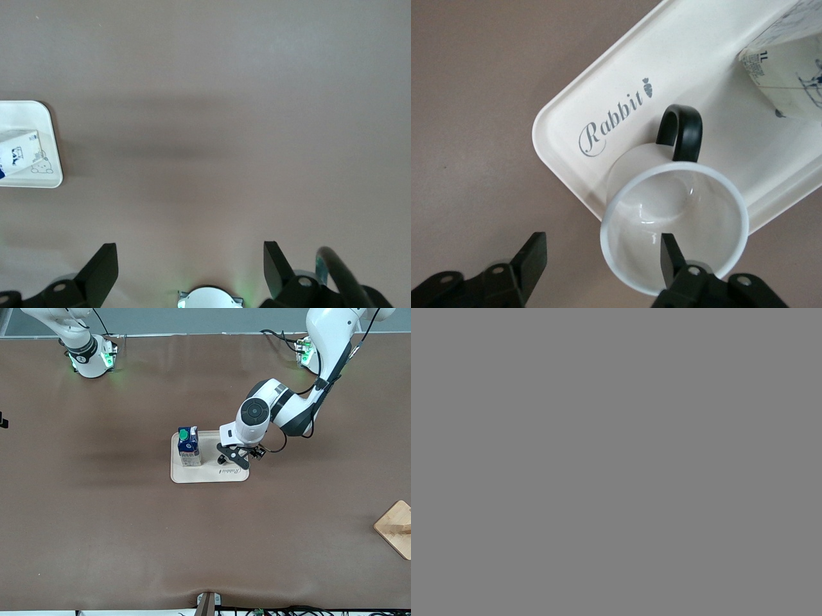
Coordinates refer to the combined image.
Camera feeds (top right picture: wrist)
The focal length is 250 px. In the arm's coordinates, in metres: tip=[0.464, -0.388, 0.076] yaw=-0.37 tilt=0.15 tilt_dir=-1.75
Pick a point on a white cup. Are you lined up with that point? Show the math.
White cup: pixel (674, 215)
Spot straight below the gripper: (602, 250)
Offset right in the image ~ 0.068 m
Offset up in the image ~ -0.017 m, ignoring height (the point only appears above the landing spot because of the viewpoint)
Image right, in the arm's axes = (cos(yaw), sin(yaw)) = (cos(-0.37), sin(-0.37)) = (0.932, -0.362)
Image up, in the arm's axes = (-sin(yaw), cos(yaw)) = (0.362, 0.932)
Move = offset right * image right + offset up * image up = 0.068 * (0.932, -0.362) + (-0.017) * (0.362, 0.932) = (0.057, -0.040) m
New position = tip + move = (0.464, -0.388) + (0.057, -0.040) = (0.521, -0.428) m
Length of the move = sqrt(0.057**2 + (-0.040)**2) = 0.070 m
Lined up (within 0.02 m)? 0.070 >= 0.02, so no
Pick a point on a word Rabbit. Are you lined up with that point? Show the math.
Word Rabbit: pixel (610, 118)
Spot straight below the gripper: (602, 250)
Offset right in the image ~ 0.007 m
Offset up in the image ~ 0.080 m
Image right, in the arm's axes = (cos(yaw), sin(yaw)) = (cos(-0.37), sin(-0.37)) = (0.932, -0.362)
Image up, in the arm's axes = (-sin(yaw), cos(yaw)) = (0.362, 0.932)
Move = offset right * image right + offset up * image up = 0.007 * (0.932, -0.362) + 0.080 * (0.362, 0.932) = (0.035, 0.072) m
New position = tip + move = (0.464, -0.388) + (0.035, 0.072) = (0.499, -0.316) m
Length of the move = sqrt(0.035**2 + 0.072**2) = 0.080 m
Lined up (within 0.02 m)? 0.080 >= 0.02, so no
